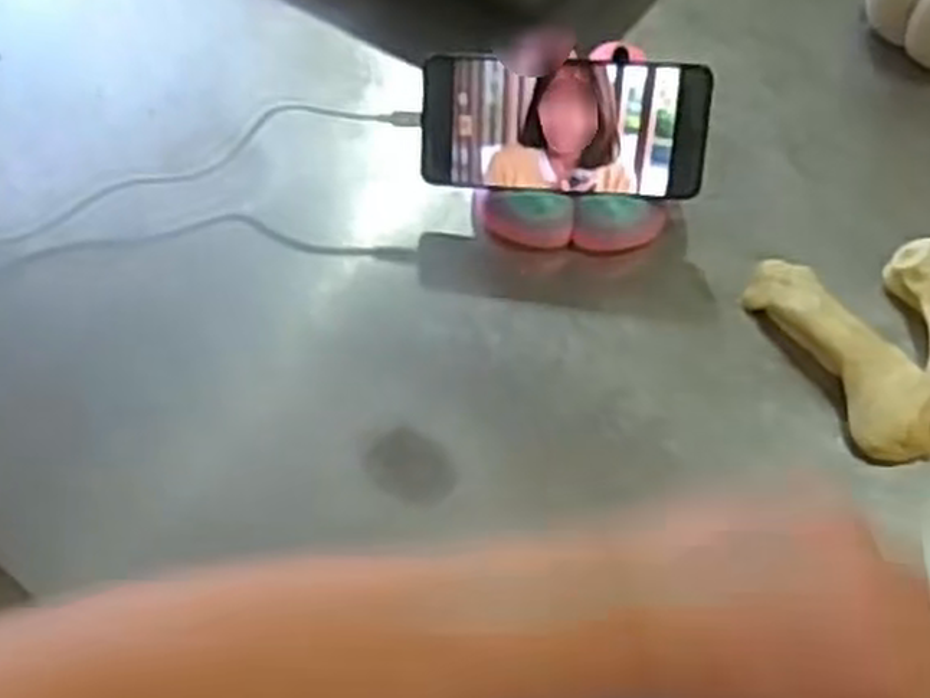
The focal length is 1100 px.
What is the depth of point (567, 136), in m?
0.640
